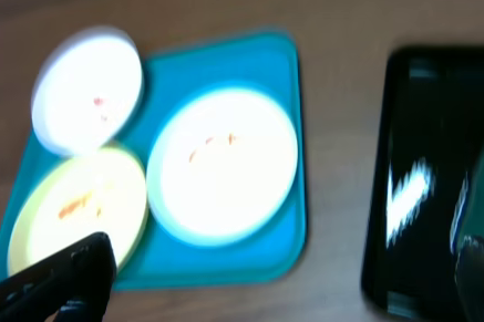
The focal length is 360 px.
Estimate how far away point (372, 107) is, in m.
0.410
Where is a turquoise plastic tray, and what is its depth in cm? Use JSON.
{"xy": [250, 60], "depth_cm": 49.2}
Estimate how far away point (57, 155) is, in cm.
51.6
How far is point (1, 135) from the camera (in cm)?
57.9
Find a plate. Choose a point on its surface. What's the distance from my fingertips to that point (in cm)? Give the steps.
Where the fingertips would meet: pixel (282, 253), depth: about 9.5 cm
Plate: pixel (224, 156), depth: about 43.3 cm
Forward = object depth - fingertip depth = 43.3 - 9.5 = 33.8 cm
Right of the fingertips: about -7.1 cm
Down from the fingertips: about 0.7 cm
Total distance = sqrt(forward^2 + right^2 + down^2) = sqrt(33.8^2 + (-7.1)^2 + 0.7^2) = 34.5 cm
